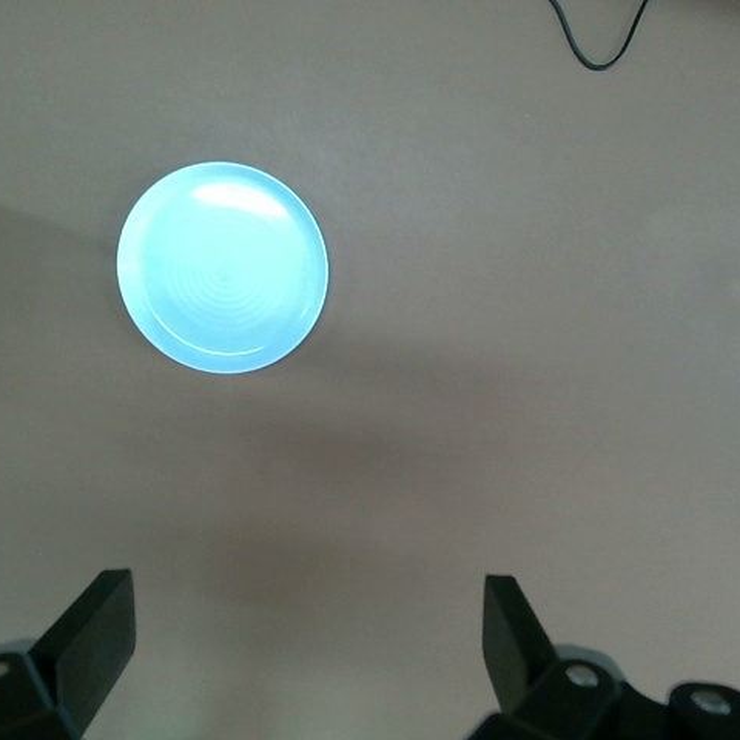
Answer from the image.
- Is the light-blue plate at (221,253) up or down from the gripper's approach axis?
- Up.
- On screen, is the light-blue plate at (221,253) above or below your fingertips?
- Above.
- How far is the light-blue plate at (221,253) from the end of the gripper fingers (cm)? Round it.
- 42 centimeters.
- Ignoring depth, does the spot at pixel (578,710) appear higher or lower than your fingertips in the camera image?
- Lower.
